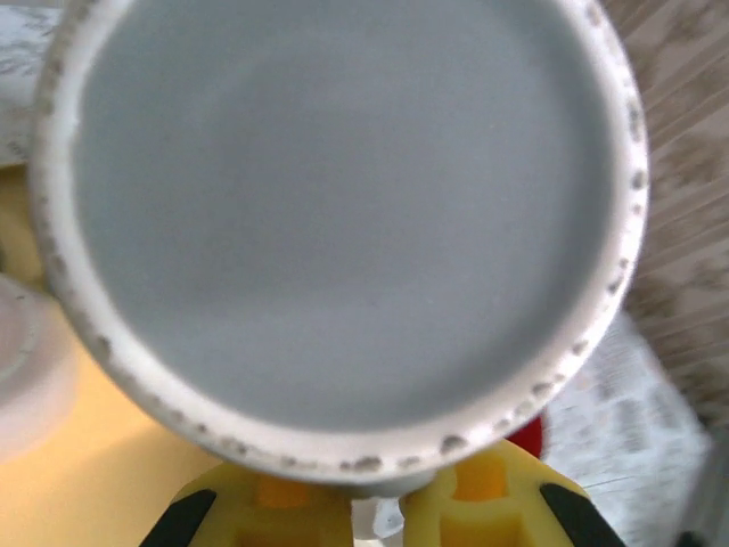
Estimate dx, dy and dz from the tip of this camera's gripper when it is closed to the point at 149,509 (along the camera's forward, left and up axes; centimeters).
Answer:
(16.0, 12.8, -10.2)

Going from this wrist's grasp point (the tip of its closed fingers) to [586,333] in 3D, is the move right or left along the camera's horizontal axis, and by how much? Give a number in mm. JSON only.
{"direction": "right", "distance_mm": 24}

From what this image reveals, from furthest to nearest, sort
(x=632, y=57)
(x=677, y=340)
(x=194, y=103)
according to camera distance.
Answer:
(x=677, y=340), (x=632, y=57), (x=194, y=103)

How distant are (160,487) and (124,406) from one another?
0.174 feet

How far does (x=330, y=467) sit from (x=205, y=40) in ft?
0.175

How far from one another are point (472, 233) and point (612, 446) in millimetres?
533

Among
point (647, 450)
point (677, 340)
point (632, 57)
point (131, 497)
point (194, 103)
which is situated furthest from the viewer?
point (677, 340)

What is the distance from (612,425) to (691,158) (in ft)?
1.131

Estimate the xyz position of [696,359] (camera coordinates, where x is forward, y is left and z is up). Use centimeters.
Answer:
(61.1, -45.7, -11.9)

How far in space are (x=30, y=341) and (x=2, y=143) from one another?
8.25 inches

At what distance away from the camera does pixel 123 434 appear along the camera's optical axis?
26.3cm

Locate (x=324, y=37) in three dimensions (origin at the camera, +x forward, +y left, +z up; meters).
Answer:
(0.056, 0.006, 0.030)

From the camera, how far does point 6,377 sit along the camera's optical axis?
0.547 ft

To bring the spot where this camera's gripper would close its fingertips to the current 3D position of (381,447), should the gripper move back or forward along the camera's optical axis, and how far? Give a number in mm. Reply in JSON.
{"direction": "back", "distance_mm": 44}

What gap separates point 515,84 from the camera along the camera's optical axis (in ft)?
0.180

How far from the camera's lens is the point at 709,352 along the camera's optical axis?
597mm

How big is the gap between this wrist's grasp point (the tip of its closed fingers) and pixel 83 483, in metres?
0.234

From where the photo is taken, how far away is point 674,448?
538 mm

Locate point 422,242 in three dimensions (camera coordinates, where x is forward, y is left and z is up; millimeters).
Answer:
(56, -7, 4)

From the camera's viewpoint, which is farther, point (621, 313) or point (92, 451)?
point (621, 313)

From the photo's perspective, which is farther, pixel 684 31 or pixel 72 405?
pixel 684 31

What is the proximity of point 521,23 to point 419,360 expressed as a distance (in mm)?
42

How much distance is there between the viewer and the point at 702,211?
55.7 cm

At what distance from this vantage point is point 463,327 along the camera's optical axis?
5.5cm

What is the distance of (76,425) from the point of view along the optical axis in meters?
0.253

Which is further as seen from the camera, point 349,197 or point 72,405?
point 72,405

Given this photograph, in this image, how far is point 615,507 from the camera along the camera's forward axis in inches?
17.50
